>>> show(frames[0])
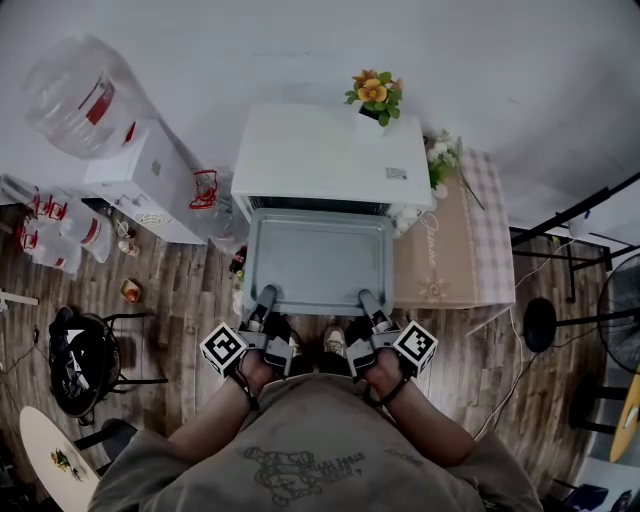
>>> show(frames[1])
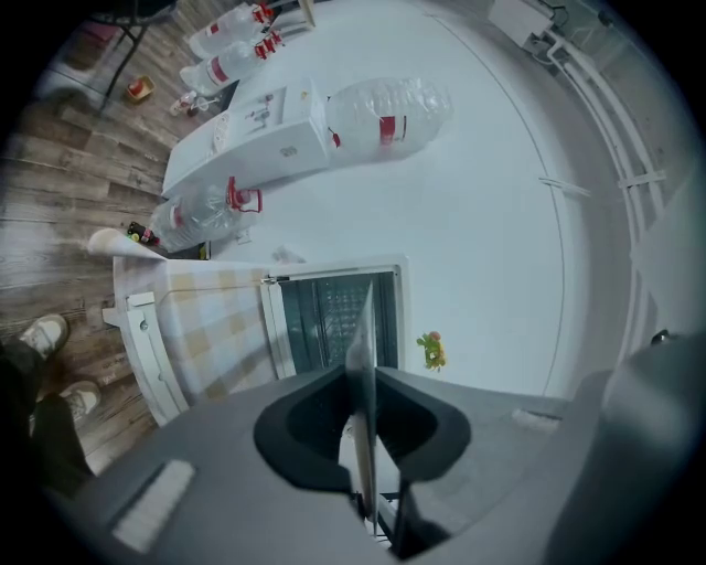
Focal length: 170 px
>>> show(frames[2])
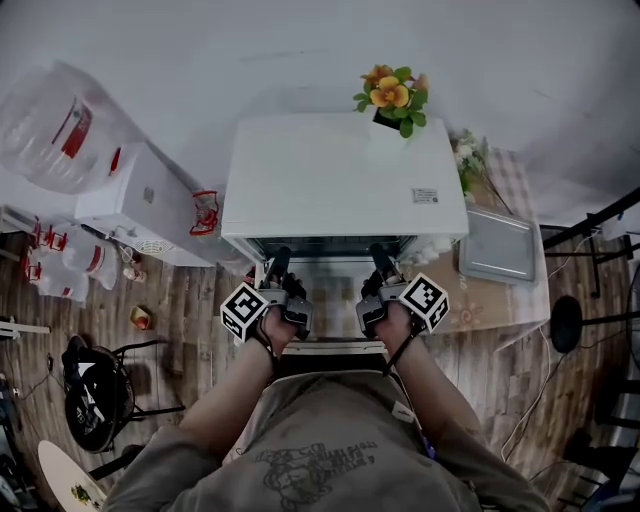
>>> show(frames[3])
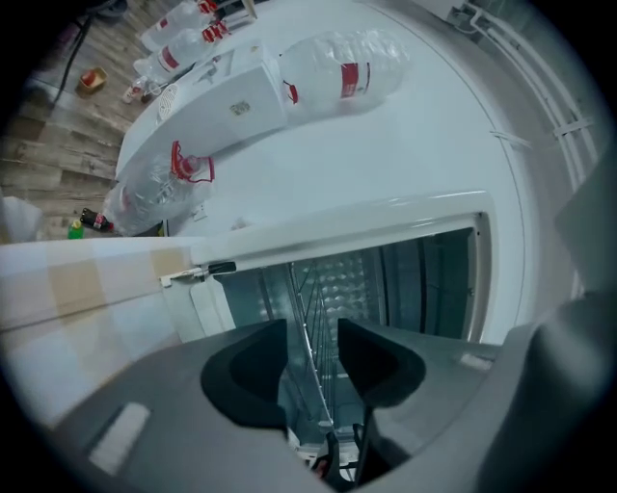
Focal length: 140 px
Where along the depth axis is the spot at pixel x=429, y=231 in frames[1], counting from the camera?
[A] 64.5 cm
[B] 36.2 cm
A
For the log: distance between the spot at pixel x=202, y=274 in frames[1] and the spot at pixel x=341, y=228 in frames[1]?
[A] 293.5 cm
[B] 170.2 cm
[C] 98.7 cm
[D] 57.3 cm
D
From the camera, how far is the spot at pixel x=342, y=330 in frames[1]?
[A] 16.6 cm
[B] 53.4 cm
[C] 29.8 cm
B
